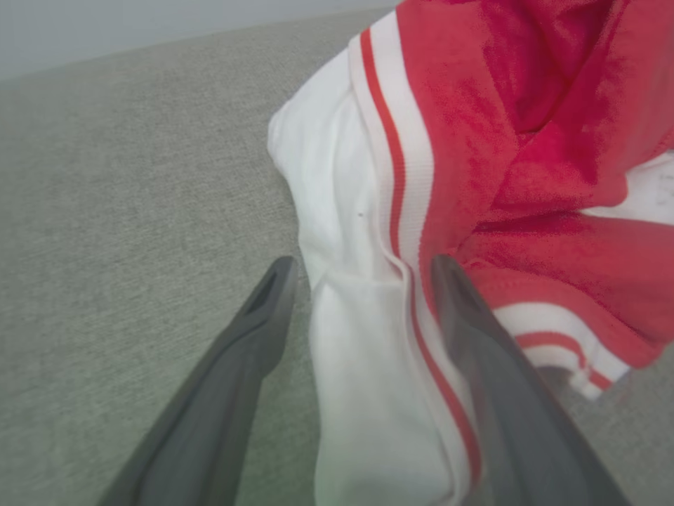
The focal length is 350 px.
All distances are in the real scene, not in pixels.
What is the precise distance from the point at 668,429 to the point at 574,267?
0.069 m

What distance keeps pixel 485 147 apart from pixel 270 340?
0.079 meters

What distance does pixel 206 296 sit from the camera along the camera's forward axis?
0.132 metres

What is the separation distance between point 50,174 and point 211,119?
0.080 metres

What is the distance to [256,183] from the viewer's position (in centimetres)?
16.3

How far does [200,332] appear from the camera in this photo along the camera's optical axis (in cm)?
12.4

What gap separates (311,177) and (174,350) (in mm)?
73

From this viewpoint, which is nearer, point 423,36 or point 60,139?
point 423,36

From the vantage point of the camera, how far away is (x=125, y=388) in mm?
115

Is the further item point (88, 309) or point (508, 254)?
point (88, 309)

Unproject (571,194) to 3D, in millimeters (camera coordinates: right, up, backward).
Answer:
(73, 18, -99)

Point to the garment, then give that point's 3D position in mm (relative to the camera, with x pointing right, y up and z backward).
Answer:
(562, 175), at (71, 25, -100)

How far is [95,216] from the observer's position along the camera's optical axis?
0.158m

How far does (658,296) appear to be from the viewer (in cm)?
8.6

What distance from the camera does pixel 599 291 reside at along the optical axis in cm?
9.3

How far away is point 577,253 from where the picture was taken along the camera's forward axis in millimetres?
95

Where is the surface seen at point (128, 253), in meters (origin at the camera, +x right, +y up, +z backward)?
(-0.082, 0.000, -0.145)

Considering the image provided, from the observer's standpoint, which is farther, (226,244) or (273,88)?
(273,88)
